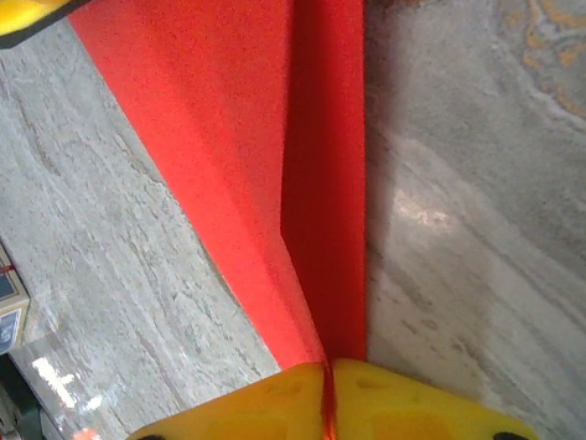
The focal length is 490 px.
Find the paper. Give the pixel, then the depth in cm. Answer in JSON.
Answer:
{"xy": [301, 125], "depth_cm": 7.7}

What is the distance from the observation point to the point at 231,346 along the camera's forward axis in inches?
4.75

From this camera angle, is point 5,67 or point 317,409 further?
point 5,67

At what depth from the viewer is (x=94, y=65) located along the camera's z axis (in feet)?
0.41

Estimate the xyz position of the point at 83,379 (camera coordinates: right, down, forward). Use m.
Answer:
(-0.089, 0.068, 0.214)

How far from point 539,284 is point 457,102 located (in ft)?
0.09

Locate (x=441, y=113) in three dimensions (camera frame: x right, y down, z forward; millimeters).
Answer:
(20, -14, 64)

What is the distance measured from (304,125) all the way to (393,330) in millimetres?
37

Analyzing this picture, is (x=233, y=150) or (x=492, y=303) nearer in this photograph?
(x=492, y=303)

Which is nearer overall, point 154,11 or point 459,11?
point 459,11

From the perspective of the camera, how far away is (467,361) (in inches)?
2.87

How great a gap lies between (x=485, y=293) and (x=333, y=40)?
0.04 m

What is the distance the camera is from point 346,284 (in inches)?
3.22

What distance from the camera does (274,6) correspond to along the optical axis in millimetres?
74

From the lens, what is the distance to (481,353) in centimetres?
7.1

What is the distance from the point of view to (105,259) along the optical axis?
0.16 meters

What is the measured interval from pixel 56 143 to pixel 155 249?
0.186 ft

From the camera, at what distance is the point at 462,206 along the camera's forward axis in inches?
2.58
